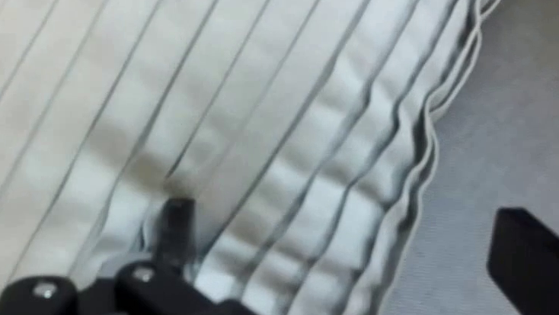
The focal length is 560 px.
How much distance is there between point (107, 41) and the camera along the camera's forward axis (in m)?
0.151

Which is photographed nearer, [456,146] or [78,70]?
[78,70]

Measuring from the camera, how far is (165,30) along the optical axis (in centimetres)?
15.4

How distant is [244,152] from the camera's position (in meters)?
0.162

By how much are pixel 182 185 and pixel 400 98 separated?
0.244 ft

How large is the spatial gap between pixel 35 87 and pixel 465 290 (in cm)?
20.7

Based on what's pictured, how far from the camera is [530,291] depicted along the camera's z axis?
0.146 metres

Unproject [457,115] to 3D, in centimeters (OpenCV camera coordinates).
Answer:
(8.5, -2.0, 27.9)

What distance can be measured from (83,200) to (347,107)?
0.267ft

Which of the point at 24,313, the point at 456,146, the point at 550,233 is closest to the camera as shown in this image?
the point at 24,313

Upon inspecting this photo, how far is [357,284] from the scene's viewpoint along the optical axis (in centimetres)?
17.8

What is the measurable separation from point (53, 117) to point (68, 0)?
1.30 inches

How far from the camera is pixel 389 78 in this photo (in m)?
0.178

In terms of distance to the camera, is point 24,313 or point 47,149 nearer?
point 24,313

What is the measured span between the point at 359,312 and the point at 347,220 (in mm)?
32

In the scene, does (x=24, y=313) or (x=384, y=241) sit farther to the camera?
(x=384, y=241)

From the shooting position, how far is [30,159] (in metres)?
0.145

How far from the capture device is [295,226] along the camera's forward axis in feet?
0.548

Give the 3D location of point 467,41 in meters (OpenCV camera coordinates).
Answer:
(0.064, -0.040, 0.200)

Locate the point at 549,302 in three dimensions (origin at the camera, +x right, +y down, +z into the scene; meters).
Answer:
(0.063, 0.034, 0.138)

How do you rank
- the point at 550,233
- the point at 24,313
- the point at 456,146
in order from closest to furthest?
the point at 24,313
the point at 550,233
the point at 456,146

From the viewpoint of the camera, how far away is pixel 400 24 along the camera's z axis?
0.590 feet

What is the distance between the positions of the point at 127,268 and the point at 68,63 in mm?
66
